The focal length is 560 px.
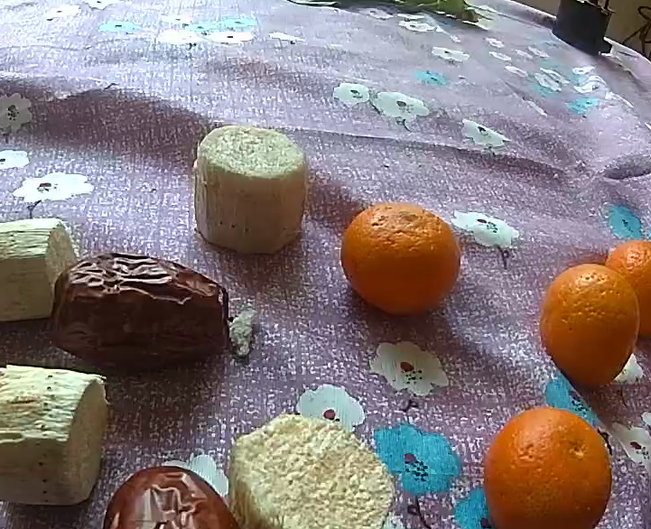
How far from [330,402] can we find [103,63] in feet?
0.760

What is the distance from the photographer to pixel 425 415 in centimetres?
14.1

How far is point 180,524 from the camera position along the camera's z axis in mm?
85

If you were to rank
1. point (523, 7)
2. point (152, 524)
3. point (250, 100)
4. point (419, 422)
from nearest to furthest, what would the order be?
point (152, 524)
point (419, 422)
point (250, 100)
point (523, 7)

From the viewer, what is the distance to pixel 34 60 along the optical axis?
0.878ft

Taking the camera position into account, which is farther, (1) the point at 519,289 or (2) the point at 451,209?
(2) the point at 451,209

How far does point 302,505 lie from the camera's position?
9.3 centimetres

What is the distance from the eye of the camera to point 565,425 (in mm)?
119

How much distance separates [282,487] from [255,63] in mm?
236

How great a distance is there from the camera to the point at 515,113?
0.301m

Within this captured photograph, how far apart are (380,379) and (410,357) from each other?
0.045ft

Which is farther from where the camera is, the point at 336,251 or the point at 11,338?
the point at 336,251

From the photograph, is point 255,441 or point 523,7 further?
point 523,7

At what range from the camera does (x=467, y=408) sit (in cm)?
14.7

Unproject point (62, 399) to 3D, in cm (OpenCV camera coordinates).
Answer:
(-4.8, 2.4, 9.2)

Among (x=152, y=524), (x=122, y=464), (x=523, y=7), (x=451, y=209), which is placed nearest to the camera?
(x=152, y=524)

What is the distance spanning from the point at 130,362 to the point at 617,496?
13.7cm

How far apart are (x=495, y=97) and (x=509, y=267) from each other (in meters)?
0.165

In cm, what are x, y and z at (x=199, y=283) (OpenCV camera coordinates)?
(-3.1, 0.5, 13.3)

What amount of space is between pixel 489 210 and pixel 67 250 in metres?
0.162

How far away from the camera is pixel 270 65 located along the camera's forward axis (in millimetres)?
278

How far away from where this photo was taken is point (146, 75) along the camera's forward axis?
0.265 meters

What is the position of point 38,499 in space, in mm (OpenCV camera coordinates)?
(-55, 45, 90)
